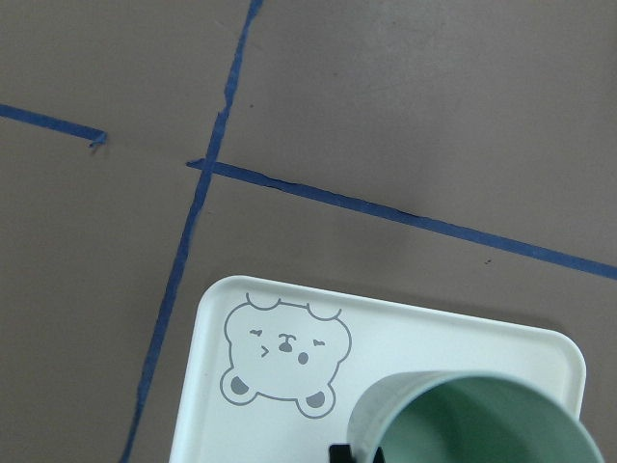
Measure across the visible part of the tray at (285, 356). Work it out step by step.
True size ≈ 31.4 cm
Edge pixels: (187, 369), (584, 369)
Apparent size = 584 - 187 = 397 px
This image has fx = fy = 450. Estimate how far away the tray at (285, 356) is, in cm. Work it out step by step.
Distance from the camera = focal length × true size / apparent size = 450 × 31.4 / 397 = 35.6 cm
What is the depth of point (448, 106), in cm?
36.9
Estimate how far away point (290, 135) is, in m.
0.369
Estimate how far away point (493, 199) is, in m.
0.366
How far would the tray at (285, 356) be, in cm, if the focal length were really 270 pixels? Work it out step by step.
Distance from the camera = focal length × true size / apparent size = 270 × 31.4 / 397 = 21.4 cm
